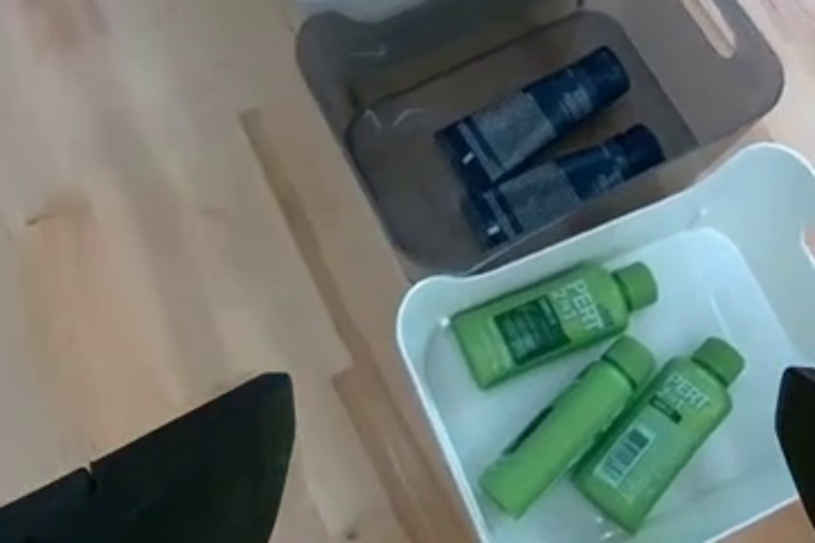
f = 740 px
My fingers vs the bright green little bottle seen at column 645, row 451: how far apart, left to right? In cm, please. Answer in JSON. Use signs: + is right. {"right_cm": 6.2}
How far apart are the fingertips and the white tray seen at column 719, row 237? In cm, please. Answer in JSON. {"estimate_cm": 30.7}
